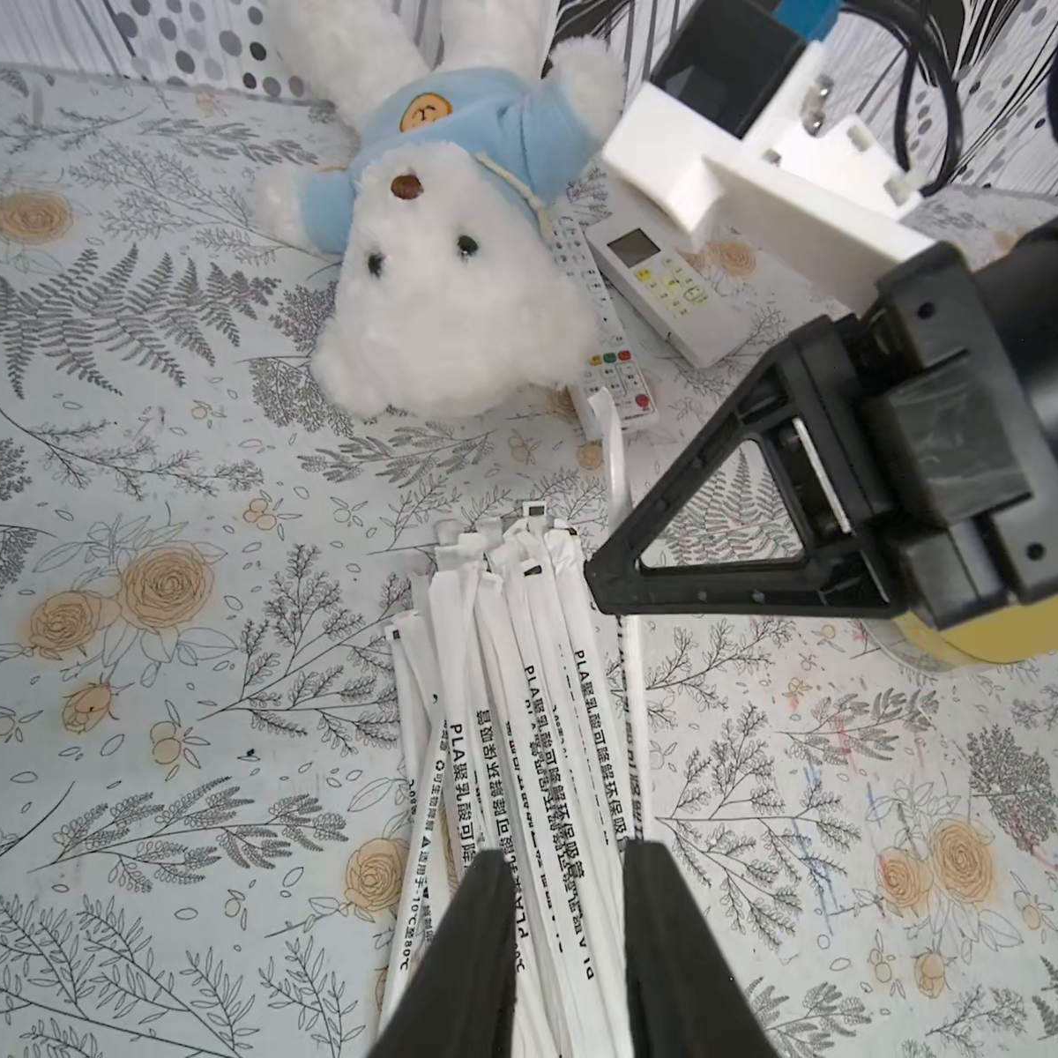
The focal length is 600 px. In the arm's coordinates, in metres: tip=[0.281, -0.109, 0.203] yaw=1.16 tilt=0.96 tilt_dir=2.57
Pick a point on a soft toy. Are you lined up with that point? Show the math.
Soft toy: at (460, 317)
Where the gripper would land if it went straight down: (465, 862)
Gap right in the picture ≈ -0.024 m
Gap up in the picture ≈ 0.215 m
Picture right, in the arm's axes = (cos(yaw), sin(yaw)) = (cos(1.16), sin(1.16)) = (0.399, 0.917)
Picture up, in the arm's axes = (-sin(yaw), cos(yaw)) = (-0.917, 0.399)
Move = gap right * picture right + gap up * picture up = -0.024 * (0.399, 0.917) + 0.215 * (-0.917, 0.399) = (-0.207, 0.064) m
New position = tip + move = (0.281, -0.109) + (-0.207, 0.064) = (0.074, -0.045) m
Length of the move = sqrt((-0.207)^2 + 0.064^2) = 0.217 m
Lined up (within 0.02 m)? 0.217 >= 0.02, so no
